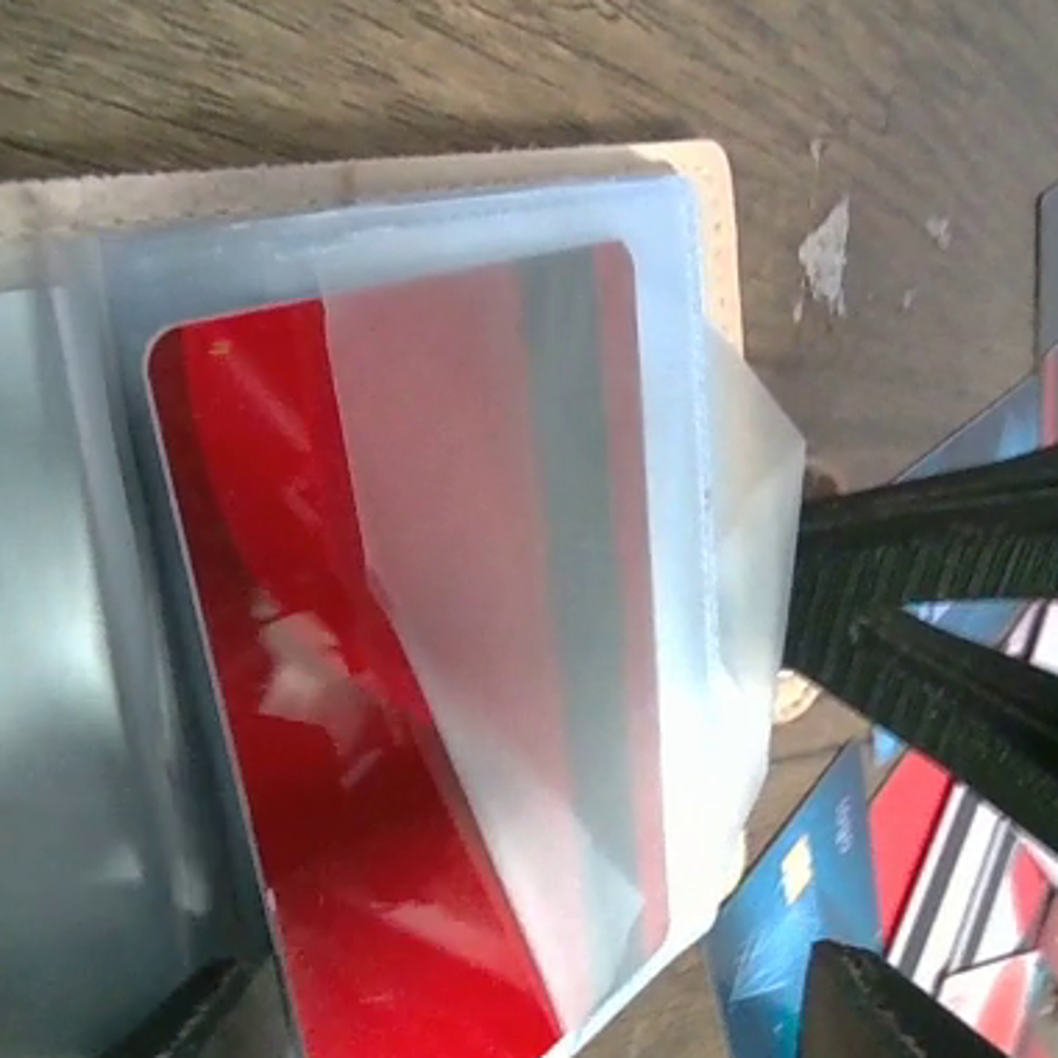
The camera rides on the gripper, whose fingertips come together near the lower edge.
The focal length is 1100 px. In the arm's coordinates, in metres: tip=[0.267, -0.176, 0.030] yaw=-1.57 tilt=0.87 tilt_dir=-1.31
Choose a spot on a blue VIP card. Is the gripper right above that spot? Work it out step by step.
Blue VIP card: at (808, 889)
Where the gripper would land: (425, 958)
Offset right in the picture ≈ 0.099 m
Offset up in the picture ≈ -0.036 m (measured in the arm's xy plane; from this camera angle, the point appears above the landing spot)
Picture right, in the arm's axes = (cos(yaw), sin(yaw)) = (cos(-1.57), sin(-1.57)) = (0.001, -1.000)
Picture up, in the arm's axes = (-sin(yaw), cos(yaw)) = (1.000, 0.001)
Move = offset right · picture right + offset up · picture up = 0.099 · (0.001, -1.000) + (-0.036) · (1.000, 0.001) = (-0.036, -0.099) m
Goal = tip + move = (0.267, -0.176) + (-0.036, -0.099) = (0.231, -0.275) m
Length of the move = √((-0.036)² + (-0.099)²) = 0.105 m
Lined up (within 0.02 m)? 0.105 ≥ 0.02, so no
